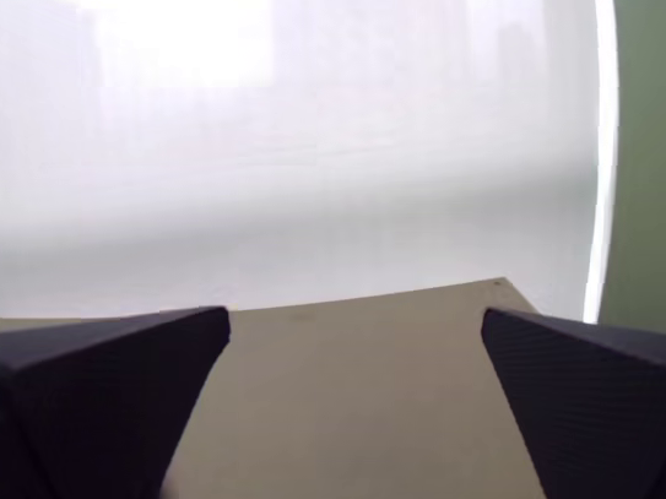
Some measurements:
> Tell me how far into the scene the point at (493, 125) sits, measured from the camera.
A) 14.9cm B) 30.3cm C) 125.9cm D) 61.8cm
D)
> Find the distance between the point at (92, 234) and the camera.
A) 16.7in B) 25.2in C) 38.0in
B)
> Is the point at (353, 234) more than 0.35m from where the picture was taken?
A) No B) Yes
B)
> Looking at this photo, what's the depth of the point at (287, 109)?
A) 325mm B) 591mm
B)
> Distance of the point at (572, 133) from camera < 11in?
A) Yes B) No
B)
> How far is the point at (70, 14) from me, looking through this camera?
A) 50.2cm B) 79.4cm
A)
